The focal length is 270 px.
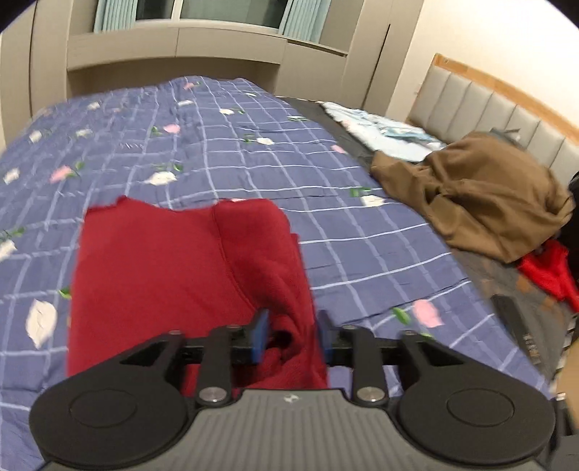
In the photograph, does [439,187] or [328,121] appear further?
[328,121]

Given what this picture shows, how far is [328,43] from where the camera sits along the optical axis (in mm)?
1641

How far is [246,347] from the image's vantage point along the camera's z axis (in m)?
0.10

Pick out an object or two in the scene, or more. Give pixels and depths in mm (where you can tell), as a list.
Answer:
- brown garment (481, 196): 536 mm
- dark red garment (181, 261): 221 mm
- blue checked bedspread (224, 145): 503 mm
- padded headboard (507, 105)

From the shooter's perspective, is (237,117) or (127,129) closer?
(127,129)

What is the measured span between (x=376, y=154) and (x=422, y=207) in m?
0.31

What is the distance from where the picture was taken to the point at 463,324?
0.951ft

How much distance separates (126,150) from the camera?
443 mm

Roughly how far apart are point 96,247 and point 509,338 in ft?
1.69

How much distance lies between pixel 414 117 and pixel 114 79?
74.80 inches

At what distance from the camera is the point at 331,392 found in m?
0.06

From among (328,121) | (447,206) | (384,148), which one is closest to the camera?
(447,206)

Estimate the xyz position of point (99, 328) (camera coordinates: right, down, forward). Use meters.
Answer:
(-0.157, 0.063, 0.171)

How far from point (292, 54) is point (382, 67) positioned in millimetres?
751

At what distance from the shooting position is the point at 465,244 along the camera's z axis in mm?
485

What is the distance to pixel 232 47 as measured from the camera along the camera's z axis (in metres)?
1.22

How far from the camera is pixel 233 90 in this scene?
0.90 meters

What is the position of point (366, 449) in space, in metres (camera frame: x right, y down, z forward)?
(0.015, 0.040, 0.042)
